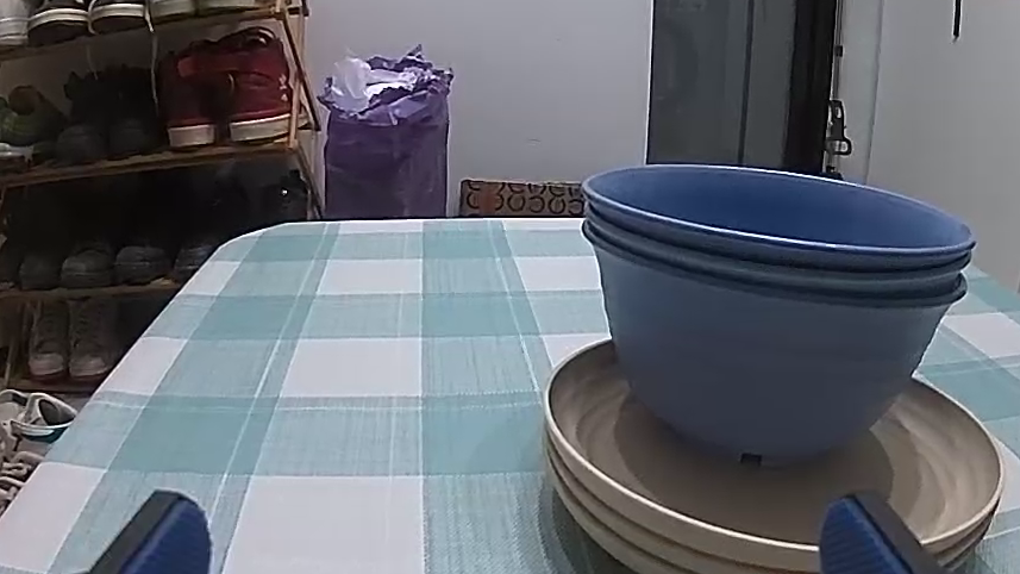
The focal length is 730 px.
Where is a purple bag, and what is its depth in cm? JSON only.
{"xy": [386, 144], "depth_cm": 102.6}
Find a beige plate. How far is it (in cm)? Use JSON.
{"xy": [927, 456], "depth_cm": 28.8}
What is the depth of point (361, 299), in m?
0.502
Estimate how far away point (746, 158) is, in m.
2.152
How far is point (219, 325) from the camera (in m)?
0.452
